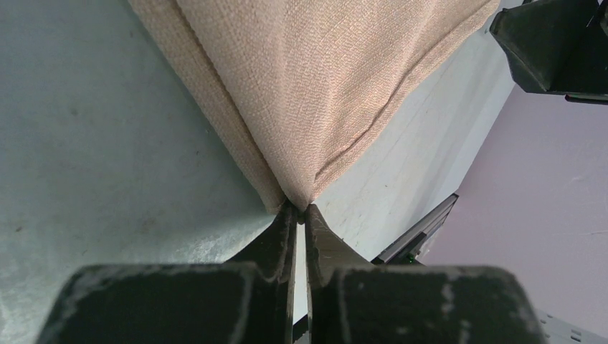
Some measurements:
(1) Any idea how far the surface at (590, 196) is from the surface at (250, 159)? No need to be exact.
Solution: About 68 cm
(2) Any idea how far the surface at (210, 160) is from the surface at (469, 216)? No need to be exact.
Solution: About 71 cm
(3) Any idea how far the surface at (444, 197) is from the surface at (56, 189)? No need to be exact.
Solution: About 56 cm
